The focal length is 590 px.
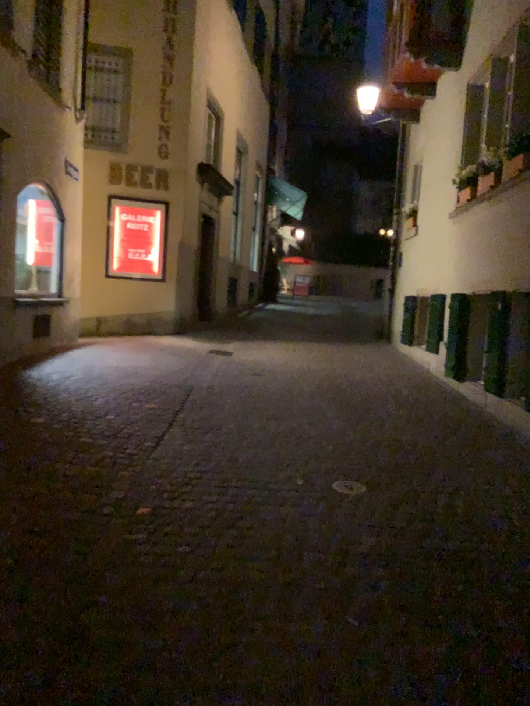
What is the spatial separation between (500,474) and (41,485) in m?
2.96

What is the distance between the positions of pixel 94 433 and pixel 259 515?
1.84 m

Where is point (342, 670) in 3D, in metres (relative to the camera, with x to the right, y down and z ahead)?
(0.26, 1.07, 1.95)

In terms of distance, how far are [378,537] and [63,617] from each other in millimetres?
1542

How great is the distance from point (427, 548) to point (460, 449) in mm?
1859

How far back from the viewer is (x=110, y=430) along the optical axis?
4.54m

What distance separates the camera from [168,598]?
92.7 inches

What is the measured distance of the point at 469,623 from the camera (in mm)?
2270

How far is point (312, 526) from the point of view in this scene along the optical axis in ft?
10.1

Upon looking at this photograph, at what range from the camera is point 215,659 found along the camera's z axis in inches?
79.6

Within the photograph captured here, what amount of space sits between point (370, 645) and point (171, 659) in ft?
2.29

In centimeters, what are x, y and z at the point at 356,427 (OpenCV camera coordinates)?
(77, 69, 495)

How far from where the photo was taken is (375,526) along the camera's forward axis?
312 centimetres

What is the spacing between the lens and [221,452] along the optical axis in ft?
13.8

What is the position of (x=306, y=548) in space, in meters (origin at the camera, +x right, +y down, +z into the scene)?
(0.20, 0.98, 2.84)

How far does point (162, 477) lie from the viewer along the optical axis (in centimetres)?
371

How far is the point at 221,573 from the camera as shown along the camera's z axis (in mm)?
2572
